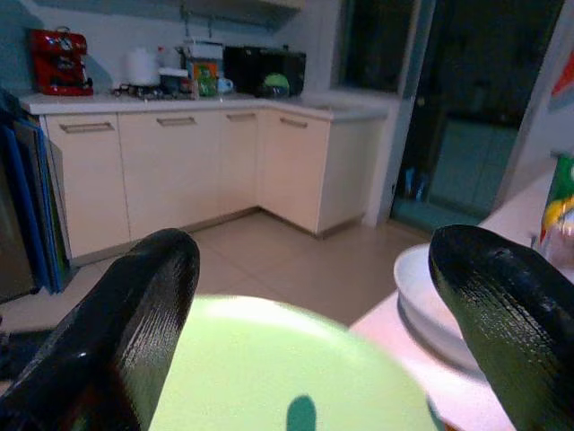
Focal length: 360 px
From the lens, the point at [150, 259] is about 77 mm away.
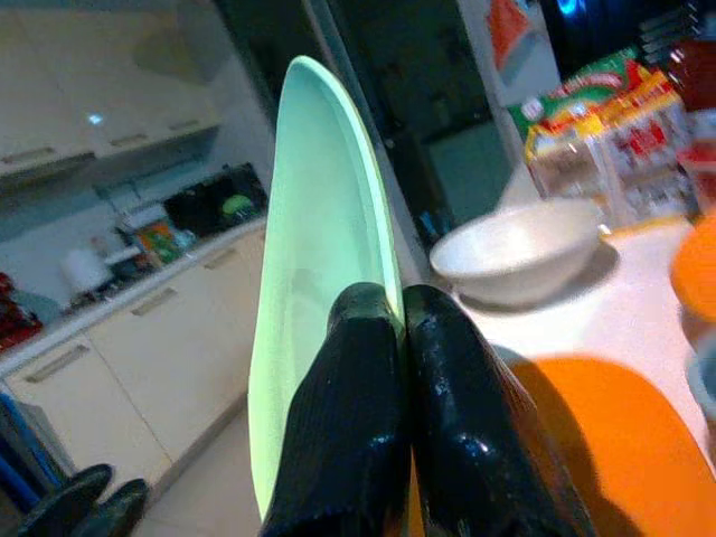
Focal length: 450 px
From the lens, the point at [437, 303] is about 78 mm away.
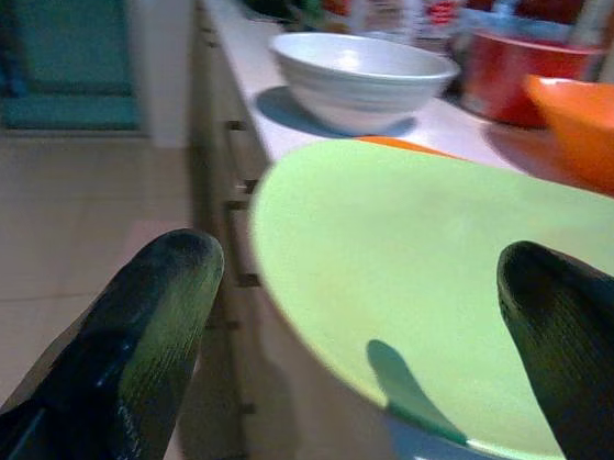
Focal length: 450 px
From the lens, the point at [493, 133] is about 436 mm away.
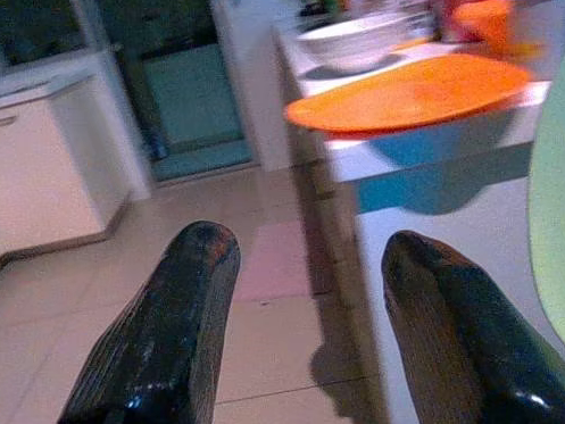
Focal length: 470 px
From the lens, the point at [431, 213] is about 449 mm away.
